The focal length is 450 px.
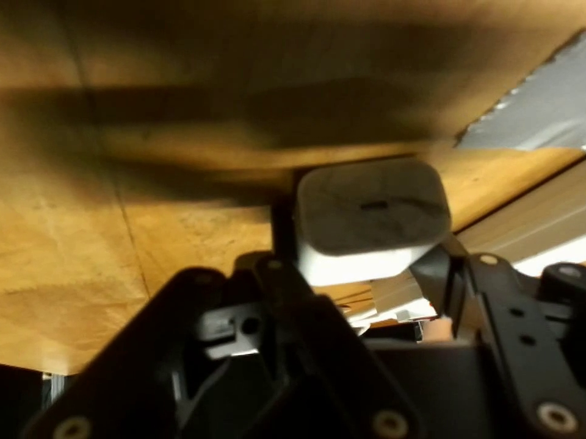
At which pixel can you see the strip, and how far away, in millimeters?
(556, 203), 168 millimeters

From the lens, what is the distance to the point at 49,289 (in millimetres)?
198

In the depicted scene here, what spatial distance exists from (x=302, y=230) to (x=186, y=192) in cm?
3.5

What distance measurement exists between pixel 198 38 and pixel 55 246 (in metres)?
0.107

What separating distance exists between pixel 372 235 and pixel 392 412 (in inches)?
2.68

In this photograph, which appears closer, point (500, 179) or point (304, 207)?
point (304, 207)

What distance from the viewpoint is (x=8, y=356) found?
354 millimetres

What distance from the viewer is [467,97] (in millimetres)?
107

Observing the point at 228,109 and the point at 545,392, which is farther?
the point at 228,109

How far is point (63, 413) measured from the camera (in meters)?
0.073

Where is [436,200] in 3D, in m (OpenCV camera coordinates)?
(0.042, -0.006, 0.132)

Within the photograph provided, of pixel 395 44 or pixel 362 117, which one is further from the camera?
pixel 362 117

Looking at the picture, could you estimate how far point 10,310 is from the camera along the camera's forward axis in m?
0.221

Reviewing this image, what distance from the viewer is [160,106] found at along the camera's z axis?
9.0 centimetres

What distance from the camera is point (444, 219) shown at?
0.433ft

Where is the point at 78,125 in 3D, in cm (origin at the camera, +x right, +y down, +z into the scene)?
(-4.4, -1.9, 9.1)

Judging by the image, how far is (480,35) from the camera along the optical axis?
87 mm

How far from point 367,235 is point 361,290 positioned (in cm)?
21.9
